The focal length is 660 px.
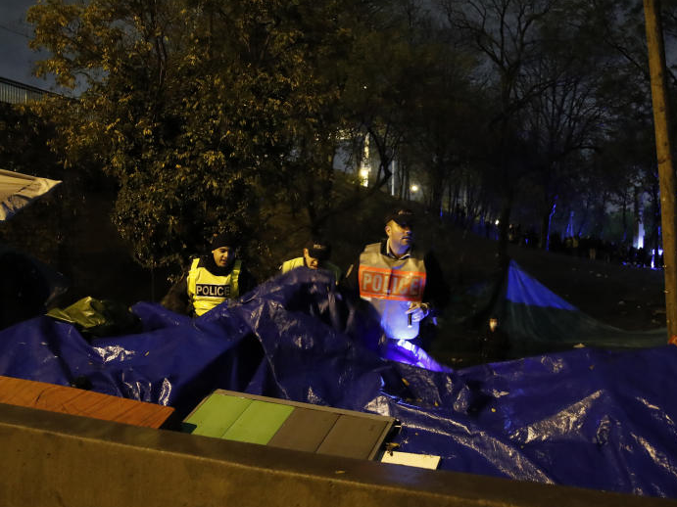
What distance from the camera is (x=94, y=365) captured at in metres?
4.11

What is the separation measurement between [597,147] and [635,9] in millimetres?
4533

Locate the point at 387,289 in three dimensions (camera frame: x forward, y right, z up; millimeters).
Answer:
(5348, 398, -289)

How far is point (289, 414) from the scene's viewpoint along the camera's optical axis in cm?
352

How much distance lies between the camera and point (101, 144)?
9851 millimetres

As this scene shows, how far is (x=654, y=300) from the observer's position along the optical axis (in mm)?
19490

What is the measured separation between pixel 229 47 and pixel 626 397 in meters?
9.11

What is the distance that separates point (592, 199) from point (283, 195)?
35351mm

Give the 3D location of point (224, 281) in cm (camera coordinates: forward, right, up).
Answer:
(562, -96, -24)

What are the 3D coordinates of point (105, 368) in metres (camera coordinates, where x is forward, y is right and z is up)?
(4.07, -1.42, -0.70)

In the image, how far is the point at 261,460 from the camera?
2.48 meters

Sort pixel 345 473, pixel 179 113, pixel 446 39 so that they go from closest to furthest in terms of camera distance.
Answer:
pixel 345 473
pixel 179 113
pixel 446 39

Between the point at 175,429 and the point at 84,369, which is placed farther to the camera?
the point at 84,369

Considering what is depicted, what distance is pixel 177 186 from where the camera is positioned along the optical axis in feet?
30.0

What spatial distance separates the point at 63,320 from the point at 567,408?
3.31 metres

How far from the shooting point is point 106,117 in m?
9.61

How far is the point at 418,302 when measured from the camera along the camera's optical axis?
533 cm

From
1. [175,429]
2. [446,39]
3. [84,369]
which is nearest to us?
[175,429]

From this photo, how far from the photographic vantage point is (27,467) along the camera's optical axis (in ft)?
9.32

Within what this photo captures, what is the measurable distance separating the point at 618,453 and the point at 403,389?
126 cm

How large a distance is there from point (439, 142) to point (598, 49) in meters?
5.13

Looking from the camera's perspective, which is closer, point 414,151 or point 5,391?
point 5,391

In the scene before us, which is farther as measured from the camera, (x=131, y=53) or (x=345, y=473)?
(x=131, y=53)
